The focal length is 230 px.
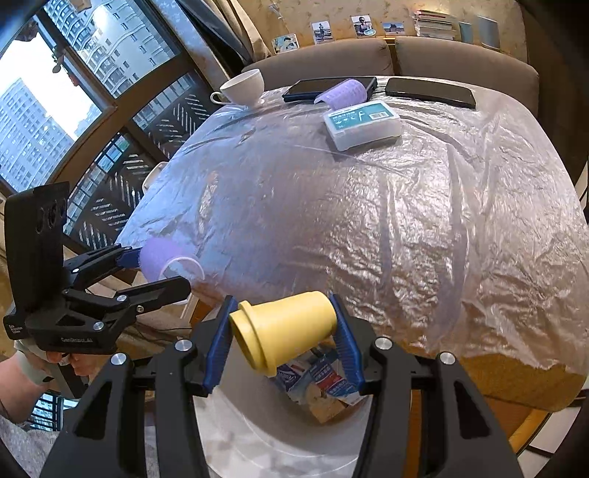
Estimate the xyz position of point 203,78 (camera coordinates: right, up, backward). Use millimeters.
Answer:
(-584, 1218, -1221)

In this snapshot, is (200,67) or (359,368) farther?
(200,67)

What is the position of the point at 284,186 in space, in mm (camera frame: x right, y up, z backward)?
(-1, 68, -247)

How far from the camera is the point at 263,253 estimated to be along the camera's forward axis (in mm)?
211

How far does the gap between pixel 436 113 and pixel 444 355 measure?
31.0 centimetres

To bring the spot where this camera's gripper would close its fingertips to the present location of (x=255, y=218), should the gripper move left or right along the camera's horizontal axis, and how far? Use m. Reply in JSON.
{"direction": "left", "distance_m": 0.032}

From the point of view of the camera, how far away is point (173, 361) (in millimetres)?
62

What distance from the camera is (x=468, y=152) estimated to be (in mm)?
175

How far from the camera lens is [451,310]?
0.407ft

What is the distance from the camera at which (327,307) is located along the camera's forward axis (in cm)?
10.1

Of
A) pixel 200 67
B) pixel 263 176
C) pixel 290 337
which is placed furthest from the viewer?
pixel 200 67

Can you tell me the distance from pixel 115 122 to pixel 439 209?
4.538ft

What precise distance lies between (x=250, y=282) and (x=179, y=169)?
313mm

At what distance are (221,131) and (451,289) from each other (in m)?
0.457

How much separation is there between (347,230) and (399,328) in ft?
0.304

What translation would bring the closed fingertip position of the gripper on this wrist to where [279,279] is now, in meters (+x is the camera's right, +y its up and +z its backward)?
(-0.005, 0.009, -0.062)

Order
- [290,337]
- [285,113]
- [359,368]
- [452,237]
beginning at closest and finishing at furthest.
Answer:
1. [359,368]
2. [290,337]
3. [452,237]
4. [285,113]

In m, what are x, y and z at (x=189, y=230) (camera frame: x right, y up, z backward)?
(-0.123, 0.022, -0.274)

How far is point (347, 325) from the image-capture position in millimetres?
88

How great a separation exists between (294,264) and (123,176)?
1.317 m

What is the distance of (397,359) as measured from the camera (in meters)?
0.064

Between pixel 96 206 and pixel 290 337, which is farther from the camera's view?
pixel 96 206

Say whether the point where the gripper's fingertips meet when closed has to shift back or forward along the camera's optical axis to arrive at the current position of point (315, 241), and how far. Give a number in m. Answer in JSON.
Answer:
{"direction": "forward", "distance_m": 0.067}

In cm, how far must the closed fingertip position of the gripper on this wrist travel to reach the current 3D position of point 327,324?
3.7

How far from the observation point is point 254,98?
39.0 cm

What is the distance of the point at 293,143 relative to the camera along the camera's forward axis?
28.4cm
